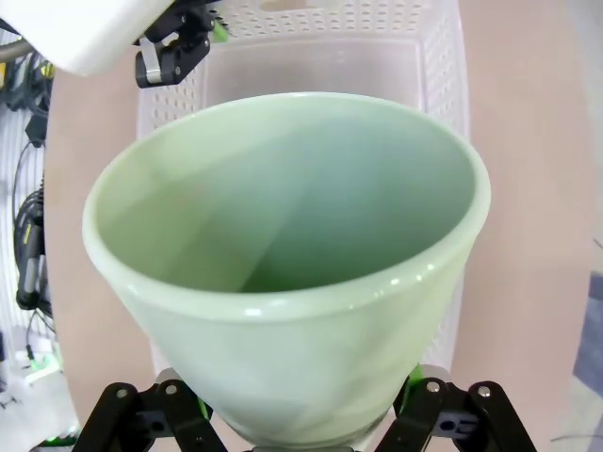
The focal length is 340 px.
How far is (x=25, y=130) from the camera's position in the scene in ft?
1.559

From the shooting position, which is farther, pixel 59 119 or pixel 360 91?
pixel 59 119

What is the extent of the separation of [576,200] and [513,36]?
16.0cm

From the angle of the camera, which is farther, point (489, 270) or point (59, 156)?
point (59, 156)

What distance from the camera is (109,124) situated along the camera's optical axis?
30.0 cm

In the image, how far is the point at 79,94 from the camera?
0.304 metres

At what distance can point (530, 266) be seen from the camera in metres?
0.251

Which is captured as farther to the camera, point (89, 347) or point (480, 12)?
point (89, 347)

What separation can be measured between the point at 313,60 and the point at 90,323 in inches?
14.08

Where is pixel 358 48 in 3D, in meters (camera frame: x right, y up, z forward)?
(0.046, 0.162, 0.257)

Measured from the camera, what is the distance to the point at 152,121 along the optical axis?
0.705 feet

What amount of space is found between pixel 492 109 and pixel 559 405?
11.99 inches

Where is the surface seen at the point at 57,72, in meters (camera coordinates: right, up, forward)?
(-0.306, 0.207, 0.308)

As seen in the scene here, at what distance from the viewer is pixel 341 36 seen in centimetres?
25.3

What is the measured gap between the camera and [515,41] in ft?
0.759

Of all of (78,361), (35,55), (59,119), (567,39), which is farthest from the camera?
(35,55)

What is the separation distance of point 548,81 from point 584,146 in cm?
6.8

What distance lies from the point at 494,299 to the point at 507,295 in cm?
1.3

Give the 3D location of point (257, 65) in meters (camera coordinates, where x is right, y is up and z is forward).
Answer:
(-0.041, 0.152, 0.272)

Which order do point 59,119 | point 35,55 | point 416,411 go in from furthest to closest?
1. point 35,55
2. point 59,119
3. point 416,411

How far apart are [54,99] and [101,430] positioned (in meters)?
0.410

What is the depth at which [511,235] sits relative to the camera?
0.252 meters

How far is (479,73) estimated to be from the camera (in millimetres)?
242
